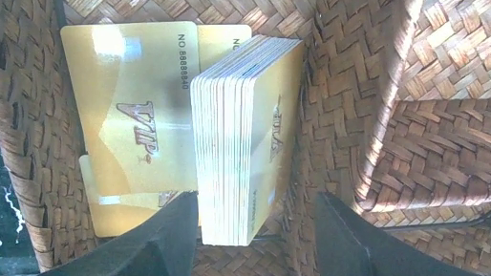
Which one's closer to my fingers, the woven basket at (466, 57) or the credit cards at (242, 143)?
The credit cards

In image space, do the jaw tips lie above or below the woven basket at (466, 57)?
Below

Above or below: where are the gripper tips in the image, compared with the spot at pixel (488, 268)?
Above

